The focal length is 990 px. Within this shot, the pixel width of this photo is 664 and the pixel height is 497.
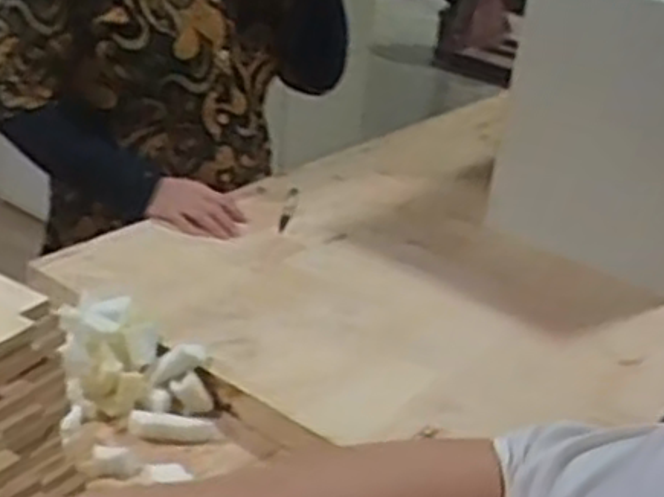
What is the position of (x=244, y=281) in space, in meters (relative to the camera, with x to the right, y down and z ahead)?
(-0.099, 0.037, 1.125)

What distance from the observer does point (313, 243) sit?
1241 millimetres

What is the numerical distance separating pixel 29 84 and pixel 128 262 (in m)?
0.28

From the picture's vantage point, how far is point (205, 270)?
1134 millimetres

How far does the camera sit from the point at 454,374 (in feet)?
3.28

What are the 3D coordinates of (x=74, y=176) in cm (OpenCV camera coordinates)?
(-32.9, -9.2, 126.6)

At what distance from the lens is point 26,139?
122.6 centimetres

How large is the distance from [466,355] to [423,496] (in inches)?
25.59

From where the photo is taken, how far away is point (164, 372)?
0.95 m

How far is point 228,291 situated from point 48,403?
14.14 inches

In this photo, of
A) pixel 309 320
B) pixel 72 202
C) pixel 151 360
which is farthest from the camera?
pixel 72 202

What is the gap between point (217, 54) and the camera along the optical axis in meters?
1.27

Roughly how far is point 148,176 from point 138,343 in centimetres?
35.2

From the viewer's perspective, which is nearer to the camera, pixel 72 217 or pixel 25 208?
pixel 72 217

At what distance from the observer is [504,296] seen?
1.17m

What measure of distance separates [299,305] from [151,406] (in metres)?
0.22

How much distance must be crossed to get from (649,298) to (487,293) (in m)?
0.20

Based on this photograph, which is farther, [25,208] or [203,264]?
[25,208]

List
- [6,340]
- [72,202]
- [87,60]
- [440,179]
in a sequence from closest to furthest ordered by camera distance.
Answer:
[6,340], [87,60], [72,202], [440,179]

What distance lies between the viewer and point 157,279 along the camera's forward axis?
1.06 m

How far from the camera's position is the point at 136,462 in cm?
87.1

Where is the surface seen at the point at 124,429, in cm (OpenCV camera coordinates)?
(-19.6, 17.1, 93.3)

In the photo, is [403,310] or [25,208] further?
[25,208]
